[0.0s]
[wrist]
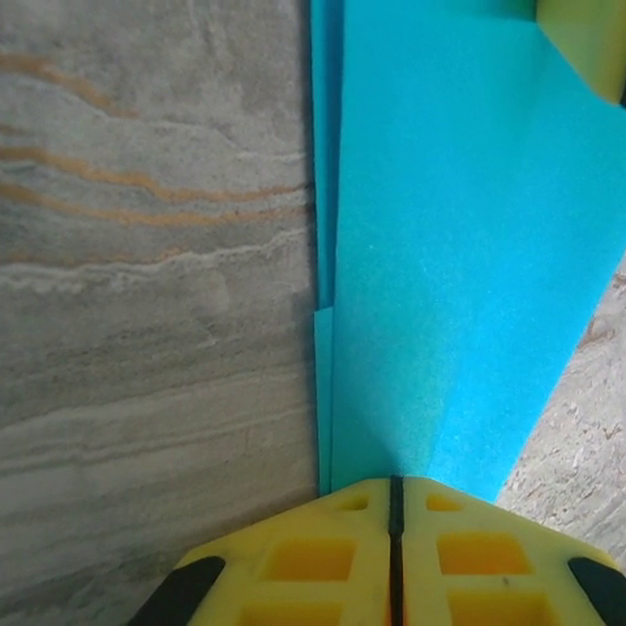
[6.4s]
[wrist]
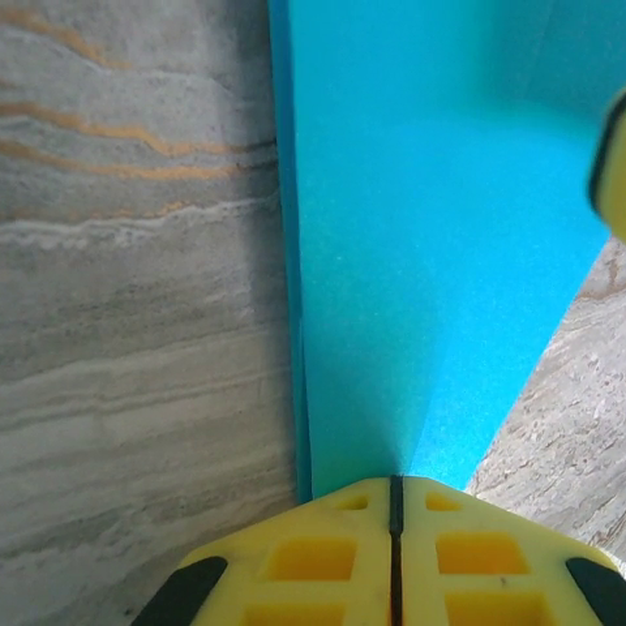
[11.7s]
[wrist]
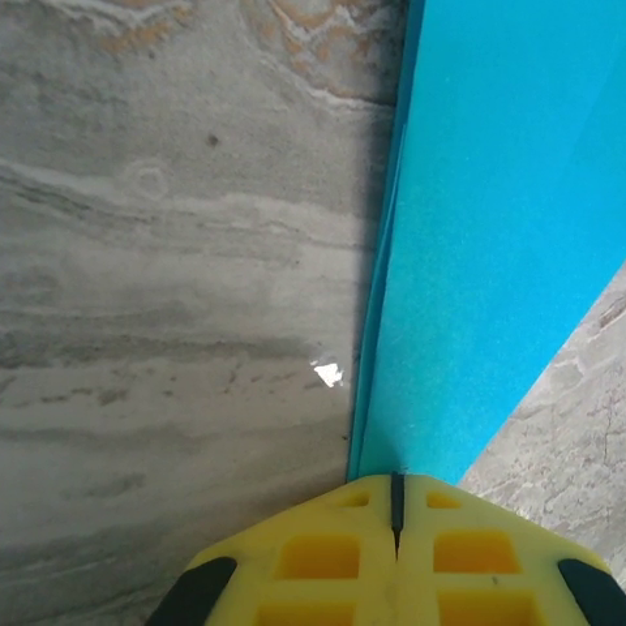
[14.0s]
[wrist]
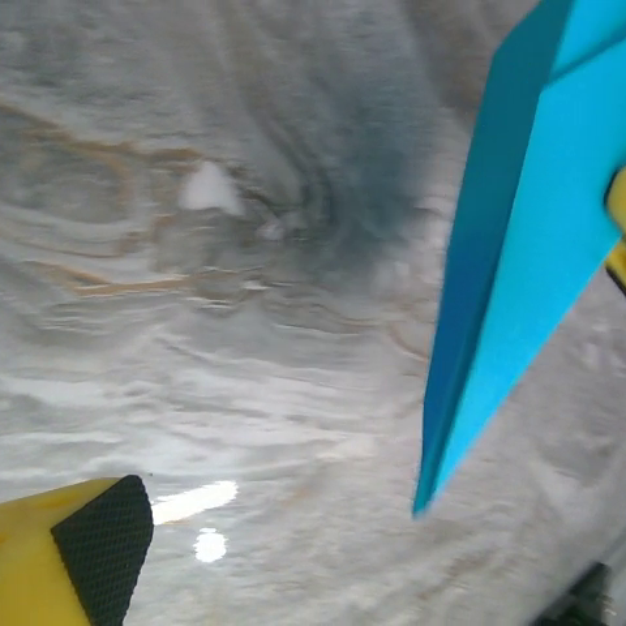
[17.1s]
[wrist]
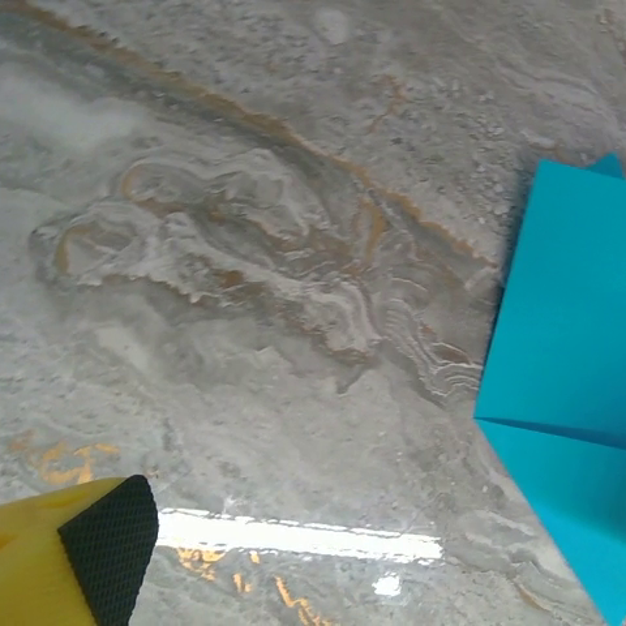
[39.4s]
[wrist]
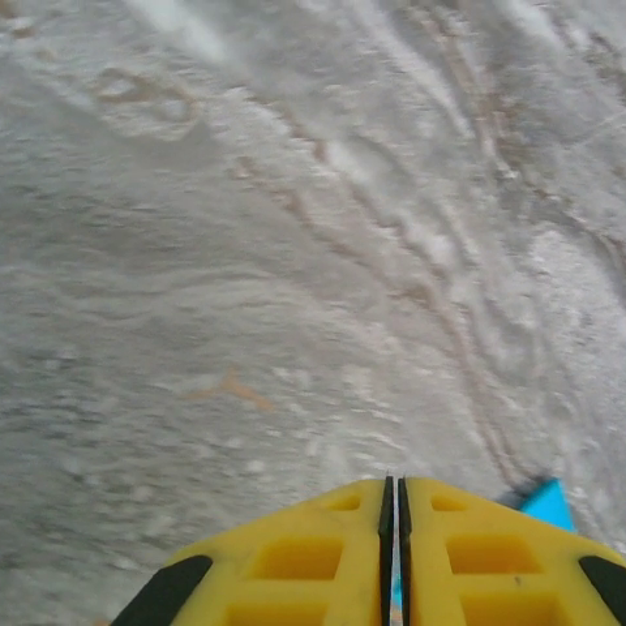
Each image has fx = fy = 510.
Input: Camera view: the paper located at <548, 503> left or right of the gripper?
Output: Right.
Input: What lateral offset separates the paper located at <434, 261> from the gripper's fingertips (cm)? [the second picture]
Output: Right: 0.6 centimeters.
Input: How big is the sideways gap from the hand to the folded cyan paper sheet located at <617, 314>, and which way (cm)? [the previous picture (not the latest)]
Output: Right: 8.2 centimeters.
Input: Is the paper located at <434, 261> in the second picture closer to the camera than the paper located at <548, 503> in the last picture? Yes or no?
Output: Yes.
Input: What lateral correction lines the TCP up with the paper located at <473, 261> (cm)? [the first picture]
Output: Right: 1.4 centimeters.
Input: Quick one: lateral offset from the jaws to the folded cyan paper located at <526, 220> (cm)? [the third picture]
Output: Right: 2.5 centimeters.
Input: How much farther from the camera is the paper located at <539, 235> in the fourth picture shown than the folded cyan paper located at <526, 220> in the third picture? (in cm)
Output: 5.6 centimeters.
